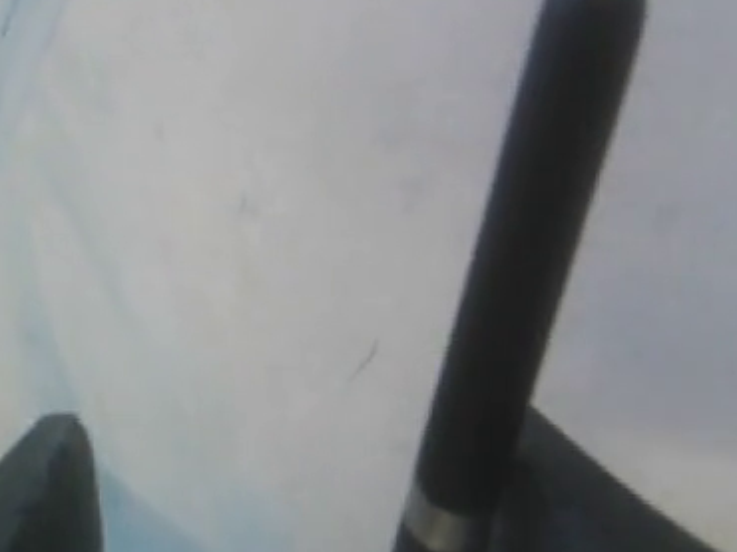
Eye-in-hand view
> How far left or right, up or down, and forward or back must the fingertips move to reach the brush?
right: 2.1 centimeters, up: 3.5 centimeters and back: 1.8 centimeters
